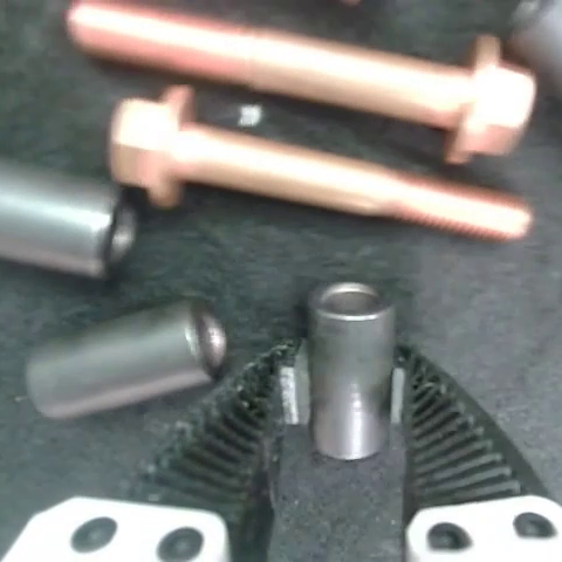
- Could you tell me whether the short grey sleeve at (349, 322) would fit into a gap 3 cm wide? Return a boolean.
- True
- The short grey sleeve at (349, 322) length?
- ~4.1 cm
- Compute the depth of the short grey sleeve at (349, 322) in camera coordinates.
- ~11.1 cm
